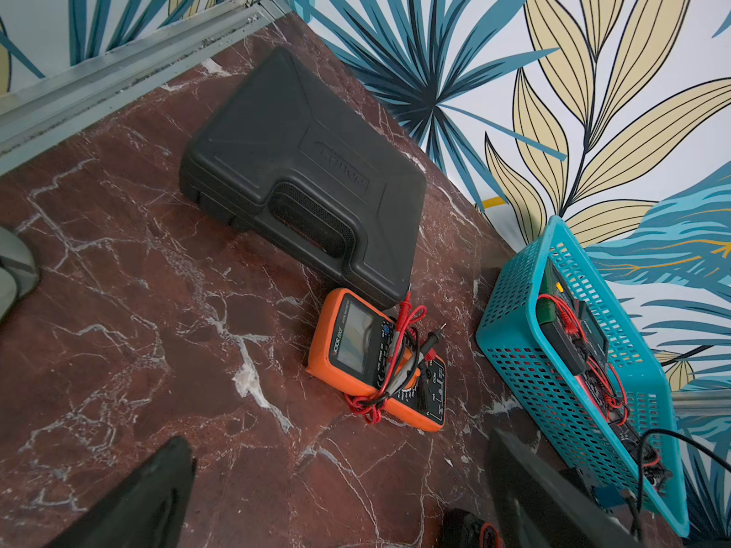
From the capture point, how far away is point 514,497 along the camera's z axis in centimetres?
8.4

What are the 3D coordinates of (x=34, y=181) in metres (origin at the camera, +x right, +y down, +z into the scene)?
(-0.243, -0.064, 0.204)

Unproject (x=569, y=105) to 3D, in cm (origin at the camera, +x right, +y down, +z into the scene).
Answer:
(29.4, -23.1, 47.4)

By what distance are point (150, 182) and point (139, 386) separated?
160 millimetres

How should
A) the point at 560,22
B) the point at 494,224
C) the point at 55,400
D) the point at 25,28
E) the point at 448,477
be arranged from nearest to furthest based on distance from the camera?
1. the point at 55,400
2. the point at 25,28
3. the point at 448,477
4. the point at 560,22
5. the point at 494,224

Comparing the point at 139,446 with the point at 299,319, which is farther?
the point at 299,319

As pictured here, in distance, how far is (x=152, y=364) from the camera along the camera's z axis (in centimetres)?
21.5

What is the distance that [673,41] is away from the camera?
0.401 m

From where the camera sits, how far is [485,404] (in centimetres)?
43.0

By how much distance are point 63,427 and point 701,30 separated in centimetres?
71.0

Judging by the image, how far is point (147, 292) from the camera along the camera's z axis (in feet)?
0.744

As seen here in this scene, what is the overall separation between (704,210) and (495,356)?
1.332 ft

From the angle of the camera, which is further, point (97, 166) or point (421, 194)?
point (421, 194)

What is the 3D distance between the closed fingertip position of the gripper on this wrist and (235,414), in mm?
182

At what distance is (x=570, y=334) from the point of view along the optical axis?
0.386m

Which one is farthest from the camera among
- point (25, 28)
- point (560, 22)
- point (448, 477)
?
point (560, 22)

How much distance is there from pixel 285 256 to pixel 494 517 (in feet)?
1.222

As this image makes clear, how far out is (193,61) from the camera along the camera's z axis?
322 millimetres

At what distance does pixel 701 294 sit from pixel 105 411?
899 millimetres

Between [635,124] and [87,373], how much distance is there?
68.5 cm

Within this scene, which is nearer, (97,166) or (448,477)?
(97,166)

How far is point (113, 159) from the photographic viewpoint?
0.242 m

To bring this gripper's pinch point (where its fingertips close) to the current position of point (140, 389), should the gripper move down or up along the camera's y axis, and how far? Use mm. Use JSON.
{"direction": "down", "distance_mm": 27}

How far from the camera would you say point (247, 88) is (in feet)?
0.894

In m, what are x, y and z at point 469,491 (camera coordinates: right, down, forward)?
(0.118, 0.233, 0.364)

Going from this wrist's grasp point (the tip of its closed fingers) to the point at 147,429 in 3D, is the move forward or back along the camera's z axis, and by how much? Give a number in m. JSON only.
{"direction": "forward", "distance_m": 0.107}

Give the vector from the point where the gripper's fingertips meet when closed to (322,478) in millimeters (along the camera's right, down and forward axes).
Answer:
(-31, 116, 170)
